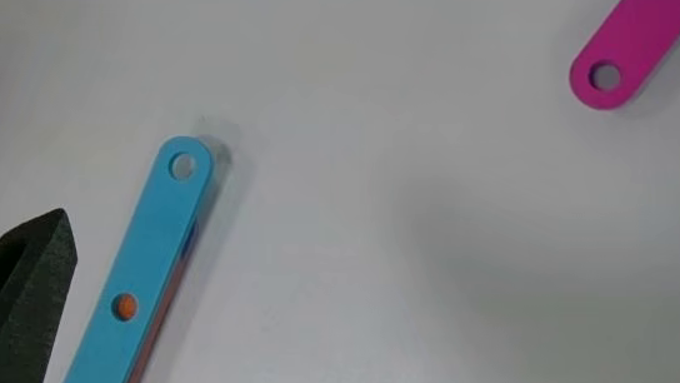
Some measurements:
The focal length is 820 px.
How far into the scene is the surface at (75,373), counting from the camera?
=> 26.2 cm
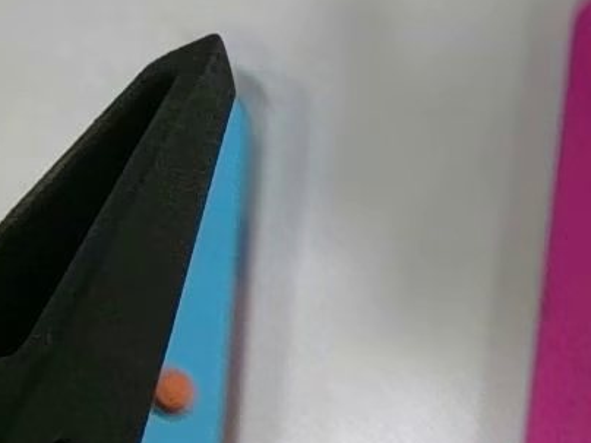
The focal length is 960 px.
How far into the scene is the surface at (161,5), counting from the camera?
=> 20.2 cm
